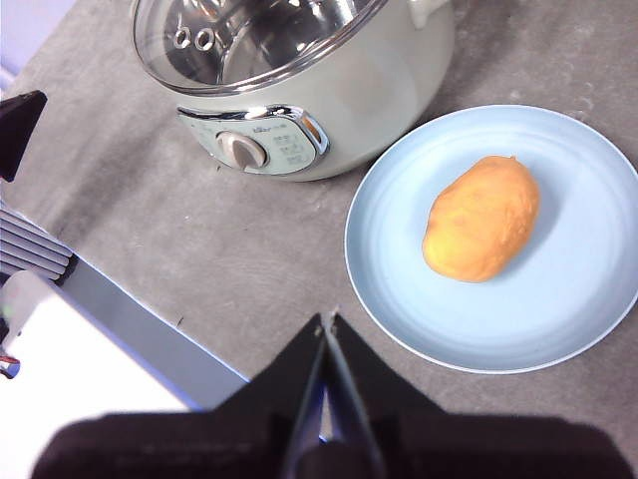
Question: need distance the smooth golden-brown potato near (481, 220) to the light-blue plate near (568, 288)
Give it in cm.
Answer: 7.8 centimetres.

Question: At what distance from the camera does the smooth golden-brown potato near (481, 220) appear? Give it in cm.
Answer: 28.0 centimetres.

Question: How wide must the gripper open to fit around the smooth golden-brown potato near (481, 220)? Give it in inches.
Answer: 2.4 inches.

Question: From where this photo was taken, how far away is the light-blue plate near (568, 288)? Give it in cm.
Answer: 29.6 centimetres.

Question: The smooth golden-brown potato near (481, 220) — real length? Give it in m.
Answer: 0.088 metres.

